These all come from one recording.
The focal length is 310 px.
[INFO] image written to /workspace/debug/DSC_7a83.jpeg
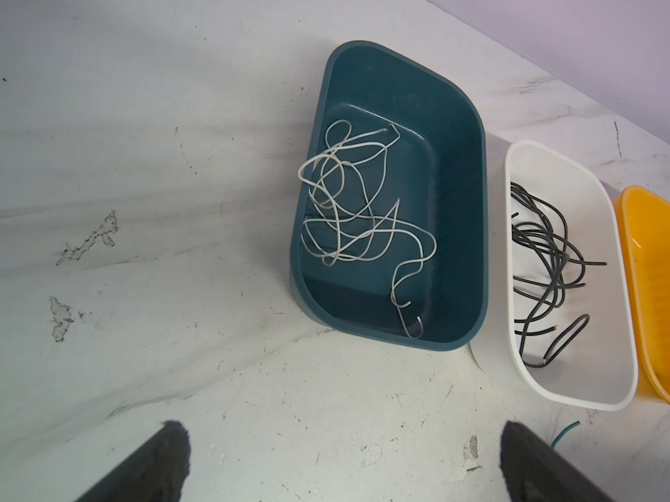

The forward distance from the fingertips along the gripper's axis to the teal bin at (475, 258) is 18.2 cm.
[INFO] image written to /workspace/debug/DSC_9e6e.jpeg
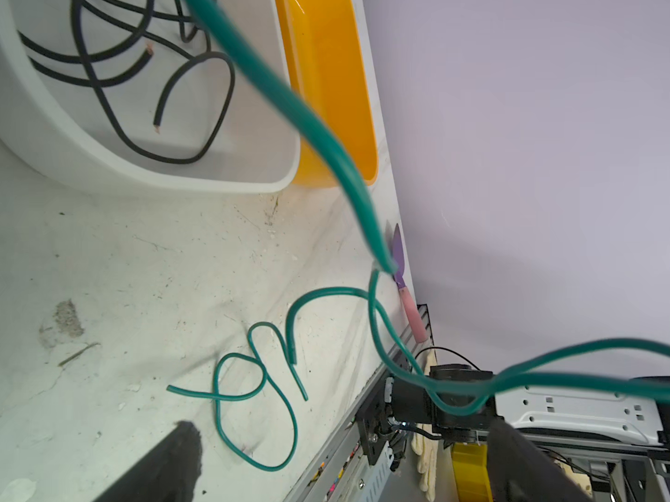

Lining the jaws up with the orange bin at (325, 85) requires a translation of 2.4 cm left and 9.8 cm up.
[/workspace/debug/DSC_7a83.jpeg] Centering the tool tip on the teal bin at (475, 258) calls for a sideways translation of 11.3 cm right.
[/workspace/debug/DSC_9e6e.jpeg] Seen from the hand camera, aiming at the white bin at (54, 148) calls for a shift up.
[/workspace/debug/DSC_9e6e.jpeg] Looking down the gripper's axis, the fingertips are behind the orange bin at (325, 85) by 39.7 cm.
